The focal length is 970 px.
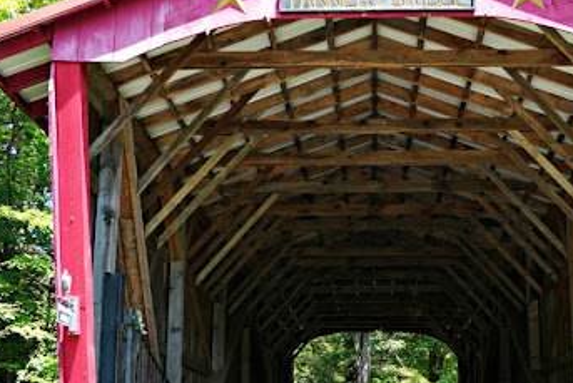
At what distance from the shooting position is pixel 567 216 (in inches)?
435

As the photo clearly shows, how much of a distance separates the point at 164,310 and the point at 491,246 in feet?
19.3

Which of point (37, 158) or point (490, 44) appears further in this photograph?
point (37, 158)

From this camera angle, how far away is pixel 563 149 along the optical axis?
9.17 meters

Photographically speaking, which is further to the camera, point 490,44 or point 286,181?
point 286,181

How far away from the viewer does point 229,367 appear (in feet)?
46.8

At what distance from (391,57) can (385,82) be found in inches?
101

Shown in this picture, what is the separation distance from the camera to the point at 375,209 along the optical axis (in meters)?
14.0

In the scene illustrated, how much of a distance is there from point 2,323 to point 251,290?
4.58 metres

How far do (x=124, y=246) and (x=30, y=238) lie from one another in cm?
901

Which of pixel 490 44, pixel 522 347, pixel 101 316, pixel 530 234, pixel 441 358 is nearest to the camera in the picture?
pixel 101 316

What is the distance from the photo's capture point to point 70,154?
7.04m

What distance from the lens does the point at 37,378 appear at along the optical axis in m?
13.8

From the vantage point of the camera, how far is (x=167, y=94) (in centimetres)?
892

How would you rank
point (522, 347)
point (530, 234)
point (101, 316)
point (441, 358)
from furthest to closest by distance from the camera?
point (441, 358), point (522, 347), point (530, 234), point (101, 316)

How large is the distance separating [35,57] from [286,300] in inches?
407

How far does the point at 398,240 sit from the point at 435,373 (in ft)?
58.7

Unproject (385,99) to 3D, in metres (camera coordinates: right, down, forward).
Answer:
(1.18, -1.10, 11.54)

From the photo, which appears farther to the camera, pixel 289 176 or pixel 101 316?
pixel 289 176

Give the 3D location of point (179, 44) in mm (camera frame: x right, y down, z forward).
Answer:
(-913, -1262, 8426)

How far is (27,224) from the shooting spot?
16918 mm

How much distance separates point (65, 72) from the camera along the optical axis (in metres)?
7.23

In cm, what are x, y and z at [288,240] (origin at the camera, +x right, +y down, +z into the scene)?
(3, 75, 1499)
